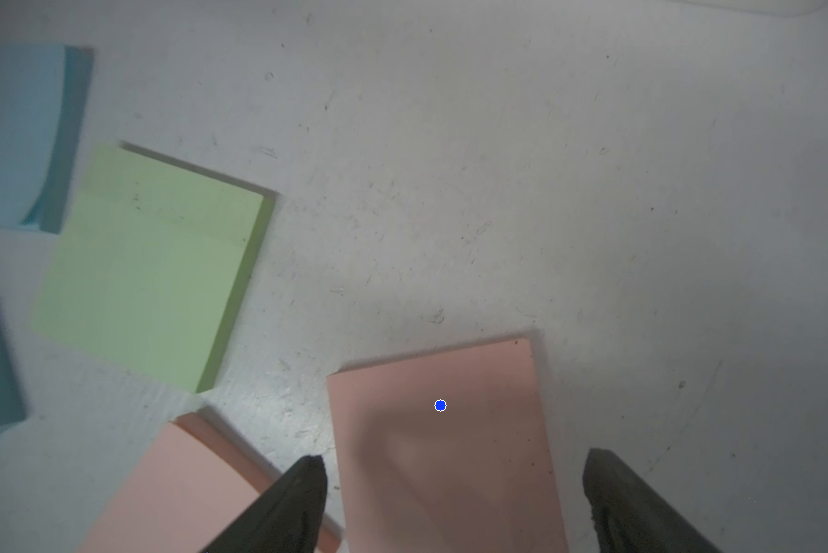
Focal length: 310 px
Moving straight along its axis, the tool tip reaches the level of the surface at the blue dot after 0.02 m.
